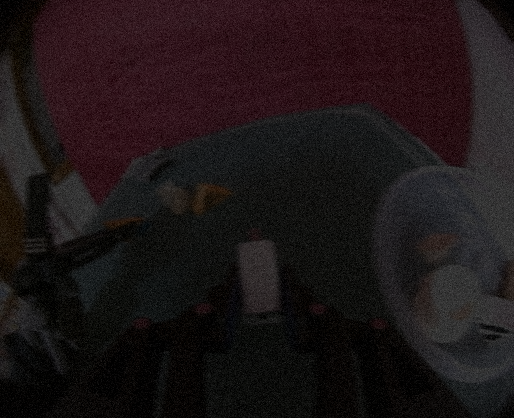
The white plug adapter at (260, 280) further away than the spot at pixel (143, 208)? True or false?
false

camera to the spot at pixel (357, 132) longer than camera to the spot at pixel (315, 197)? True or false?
true

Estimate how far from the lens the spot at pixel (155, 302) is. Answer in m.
about 0.188m

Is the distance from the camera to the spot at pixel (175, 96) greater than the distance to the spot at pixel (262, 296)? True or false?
true

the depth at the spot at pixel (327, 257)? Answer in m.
about 0.177m

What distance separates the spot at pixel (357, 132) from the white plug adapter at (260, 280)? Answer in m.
about 0.362m

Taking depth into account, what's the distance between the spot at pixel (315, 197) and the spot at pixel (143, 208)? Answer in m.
about 0.314m

